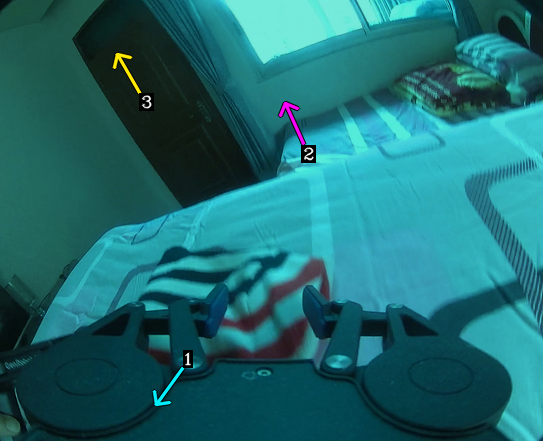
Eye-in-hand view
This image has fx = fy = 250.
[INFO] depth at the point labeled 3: 1.41 m
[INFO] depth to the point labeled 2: 1.59 m
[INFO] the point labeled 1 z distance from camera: 0.04 m
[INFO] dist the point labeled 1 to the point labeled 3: 2.34 m
